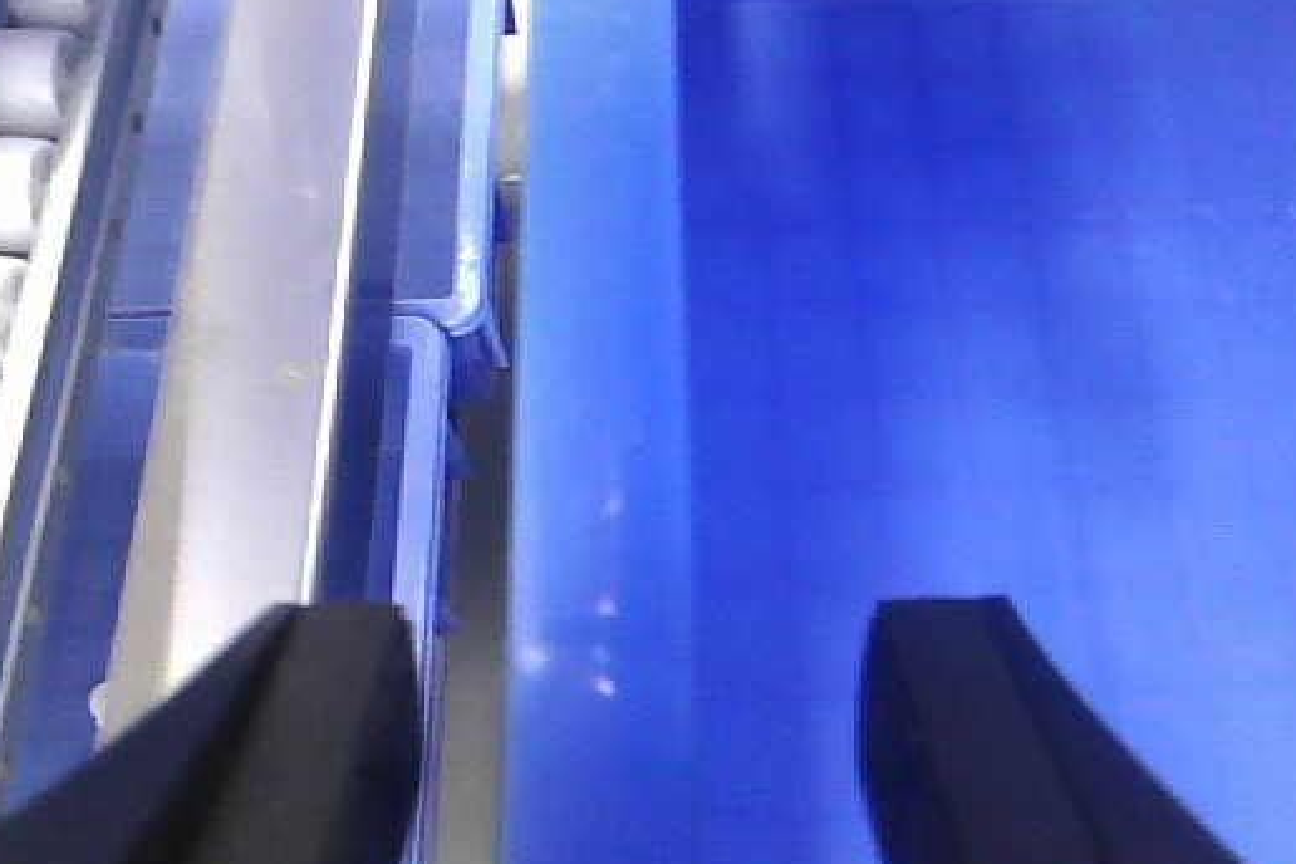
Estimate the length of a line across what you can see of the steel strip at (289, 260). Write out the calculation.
Real size ≈ 3.6 cm
Endpoints: (190, 244), (349, 271)
Size in the image = √((349 - 190)² + (271 - 244)²) = 161 px
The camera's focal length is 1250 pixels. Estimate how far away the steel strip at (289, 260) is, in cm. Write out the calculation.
Depth = focal length × real size / size in the image = 1250 × 3.6 / 161 = 28.0 cm
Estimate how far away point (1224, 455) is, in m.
0.281
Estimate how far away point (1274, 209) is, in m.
0.302
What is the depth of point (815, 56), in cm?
32.1
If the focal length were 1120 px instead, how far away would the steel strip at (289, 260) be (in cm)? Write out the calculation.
Depth = focal length × real size / size in the image = 1120 × 3.6 / 161 = 25.0 cm
